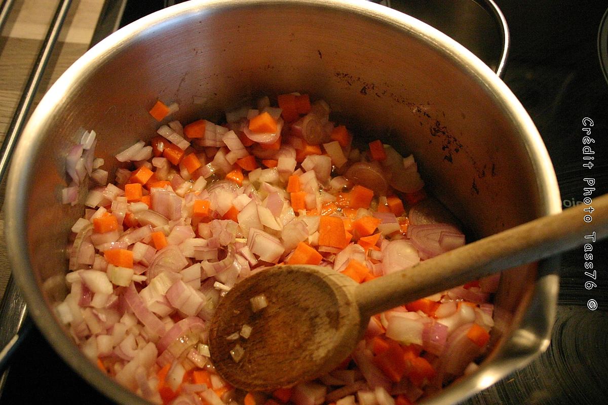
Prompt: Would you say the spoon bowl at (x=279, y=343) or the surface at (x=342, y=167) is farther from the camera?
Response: The surface at (x=342, y=167)

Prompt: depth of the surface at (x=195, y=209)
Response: 0.284 m

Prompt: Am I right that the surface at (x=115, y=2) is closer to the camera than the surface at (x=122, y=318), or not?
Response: No

